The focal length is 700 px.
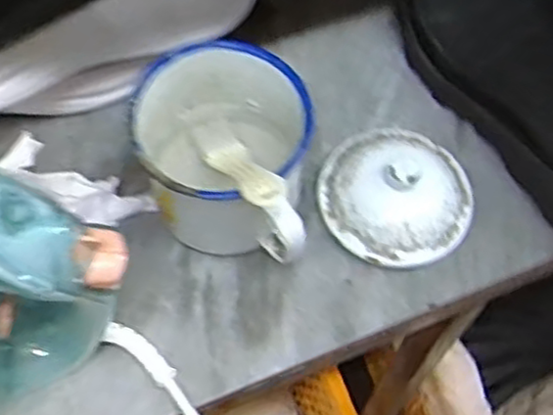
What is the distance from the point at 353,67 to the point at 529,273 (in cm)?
20.7

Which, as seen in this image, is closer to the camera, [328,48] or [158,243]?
[158,243]

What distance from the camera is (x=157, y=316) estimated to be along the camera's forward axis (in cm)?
45.4

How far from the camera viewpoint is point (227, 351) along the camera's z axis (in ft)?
1.448

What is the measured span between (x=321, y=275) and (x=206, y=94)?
143mm

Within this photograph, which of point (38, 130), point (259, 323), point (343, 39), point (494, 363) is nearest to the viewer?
point (259, 323)

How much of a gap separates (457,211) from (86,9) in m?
0.275

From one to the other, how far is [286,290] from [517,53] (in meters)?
0.248

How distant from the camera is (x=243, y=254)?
0.471m

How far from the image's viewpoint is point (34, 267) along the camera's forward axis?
0.990 feet

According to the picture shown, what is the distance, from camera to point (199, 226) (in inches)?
18.72

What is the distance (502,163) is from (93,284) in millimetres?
317

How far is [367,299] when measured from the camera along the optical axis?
1.505 ft

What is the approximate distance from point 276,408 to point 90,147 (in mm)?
795

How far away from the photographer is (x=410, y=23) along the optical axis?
55.0 cm

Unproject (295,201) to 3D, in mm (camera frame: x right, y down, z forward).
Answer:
(13, -4, 496)

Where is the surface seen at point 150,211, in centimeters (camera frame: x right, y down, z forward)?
(-8.6, 0.3, 48.1)

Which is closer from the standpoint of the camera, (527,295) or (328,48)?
(328,48)

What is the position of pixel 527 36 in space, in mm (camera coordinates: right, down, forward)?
(190, -129, 526)

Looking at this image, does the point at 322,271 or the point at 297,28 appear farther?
the point at 297,28

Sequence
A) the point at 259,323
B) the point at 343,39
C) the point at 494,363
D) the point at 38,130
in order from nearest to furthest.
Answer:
the point at 259,323
the point at 38,130
the point at 343,39
the point at 494,363

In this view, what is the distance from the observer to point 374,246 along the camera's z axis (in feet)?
1.516

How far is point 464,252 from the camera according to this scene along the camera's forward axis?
485mm
